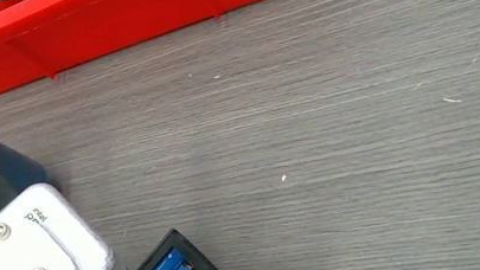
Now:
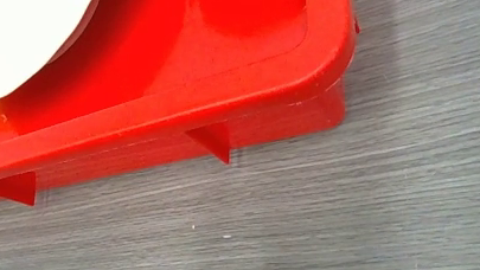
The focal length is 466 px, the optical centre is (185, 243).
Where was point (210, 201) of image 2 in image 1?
[204, 55]
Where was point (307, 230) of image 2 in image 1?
[279, 61]
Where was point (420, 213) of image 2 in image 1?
[361, 35]
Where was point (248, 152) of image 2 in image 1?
[232, 15]
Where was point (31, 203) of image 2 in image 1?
[52, 77]
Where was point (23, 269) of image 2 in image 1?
[42, 136]
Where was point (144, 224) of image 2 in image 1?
[149, 81]
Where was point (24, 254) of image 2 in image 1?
[43, 124]
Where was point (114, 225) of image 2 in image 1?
[124, 86]
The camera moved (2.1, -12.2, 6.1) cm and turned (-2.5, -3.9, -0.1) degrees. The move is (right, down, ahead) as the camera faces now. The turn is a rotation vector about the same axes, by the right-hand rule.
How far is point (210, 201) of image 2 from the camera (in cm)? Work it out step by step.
Same point in image 1: (204, 55)
Lens distortion: small
With the camera's turn undone = (204, 55) rotated by (2.5, 3.9, 0.1) degrees = (237, 30)
Shift in y = 30 − 201 = -171 px
Pixels from centre = 30 − 243 = -213 px
Depth = (focal length × move down − pixels from centre × move ahead) / shift = (466 × (-12.2) − (-213) × 6.1) / (-171) = (-5685.2 − (-1299.3)) / (-171) = -4385.9 / (-171) = 25.6 cm
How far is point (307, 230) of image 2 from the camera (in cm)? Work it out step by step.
Same point in image 1: (279, 61)
Lens distortion: small
With the camera's turn undone = (279, 61) rotated by (2.5, 3.9, 0.1) degrees = (315, 34)
Shift in y = 34 − 230 = -196 px
Pixels from centre = 34 − 243 = -209 px
Depth = (focal length × move down − pixels from centre × move ahead) / shift = (466 × (-12.2) − (-209) × 6.1) / (-196) = (-5685.2 − (-1274.9)) / (-196) = -4410.3 / (-196) = 22.5 cm
